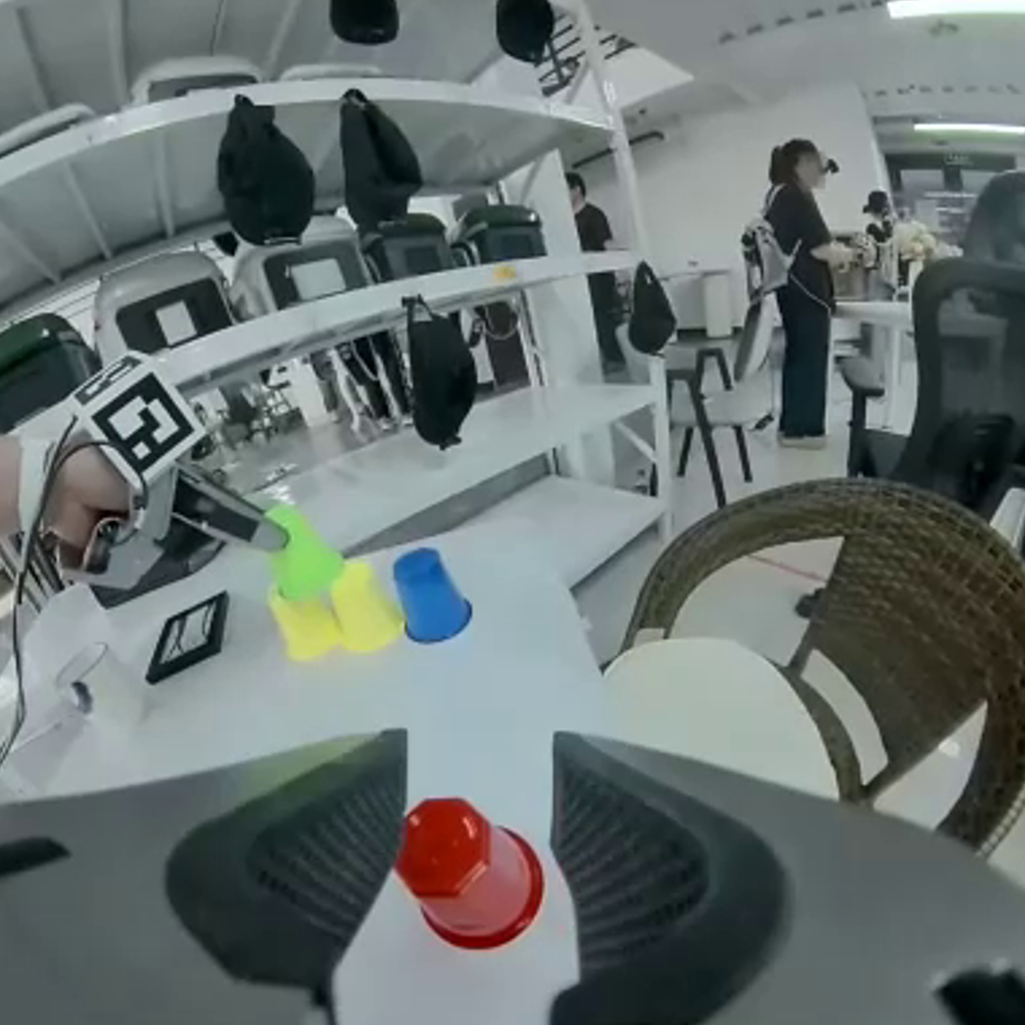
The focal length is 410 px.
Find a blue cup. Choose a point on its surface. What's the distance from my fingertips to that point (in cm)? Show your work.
Where the fingertips would meet: at (458, 728), depth ≈ 10.7 cm
Blue cup: at (432, 605), depth ≈ 38.2 cm
Ahead = object depth - fingertip depth = 38.2 - 10.7 = 27.5 cm
Right of the fingertips ≈ -4.1 cm
Down from the fingertips ≈ 1.2 cm
Straight-line distance = √(ahead² + right² + down²) = √(27.5² + (-4.1)² + 1.2²) = 27.8 cm
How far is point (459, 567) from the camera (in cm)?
49.5
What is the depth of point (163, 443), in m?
0.231
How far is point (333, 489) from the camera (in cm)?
97.7
